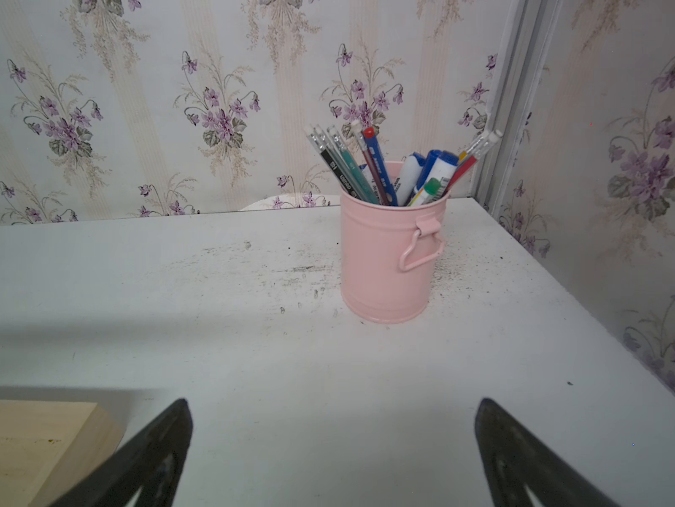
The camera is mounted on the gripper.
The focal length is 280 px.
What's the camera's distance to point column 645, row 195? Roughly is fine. 29 centimeters
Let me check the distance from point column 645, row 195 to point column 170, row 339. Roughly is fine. 48 centimeters
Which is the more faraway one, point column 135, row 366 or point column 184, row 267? point column 184, row 267
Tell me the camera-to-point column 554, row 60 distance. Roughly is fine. 38 centimeters
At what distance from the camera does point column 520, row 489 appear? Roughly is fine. 8 centimeters
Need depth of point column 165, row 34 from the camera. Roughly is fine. 37 centimeters
